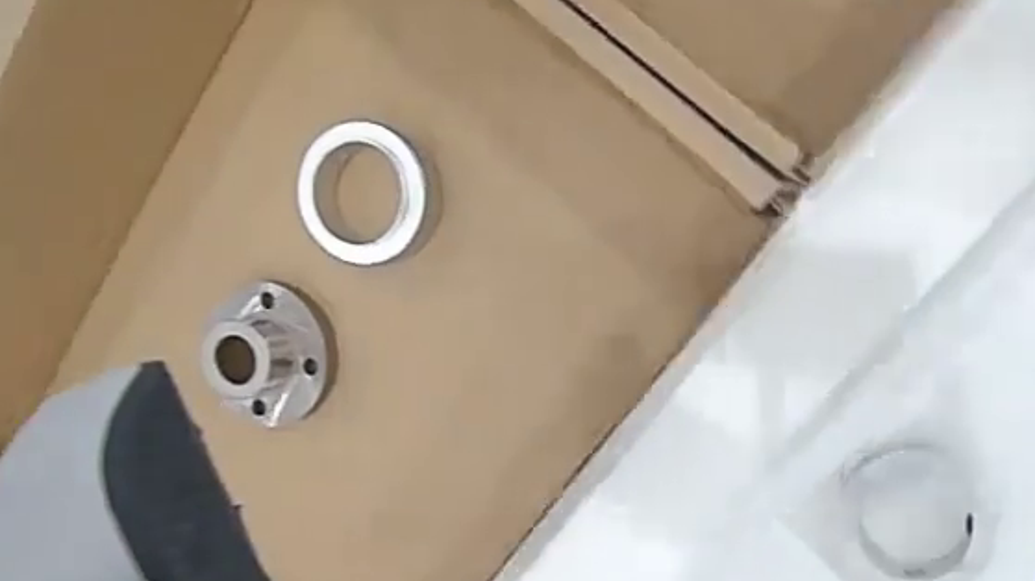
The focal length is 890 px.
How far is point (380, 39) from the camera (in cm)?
31.1
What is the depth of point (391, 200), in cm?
32.0
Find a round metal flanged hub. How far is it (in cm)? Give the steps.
Location: (267, 363)
Edge pixels: (223, 404), (316, 311)
Apparent span = √((316 − 223)² + (404 − 311)²) = 132 px
Physical span ≈ 4.8 cm
Depth = focal length × physical span ÷ apparent span = 890 × 4.8 ÷ 132 = 32.4 cm
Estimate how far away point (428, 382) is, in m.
0.33
